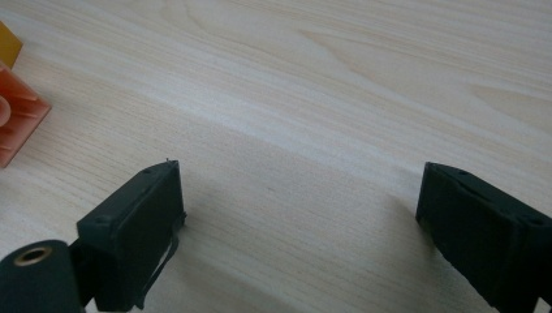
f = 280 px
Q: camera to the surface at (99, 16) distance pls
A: 15.6 cm
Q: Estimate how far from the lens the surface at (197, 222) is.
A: 10.1 cm
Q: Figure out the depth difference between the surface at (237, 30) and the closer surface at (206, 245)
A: 5.2 cm
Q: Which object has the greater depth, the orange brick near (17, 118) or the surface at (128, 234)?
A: the orange brick near (17, 118)
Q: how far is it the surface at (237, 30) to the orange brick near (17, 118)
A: 10.6 cm
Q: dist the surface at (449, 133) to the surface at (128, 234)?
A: 12.4 cm
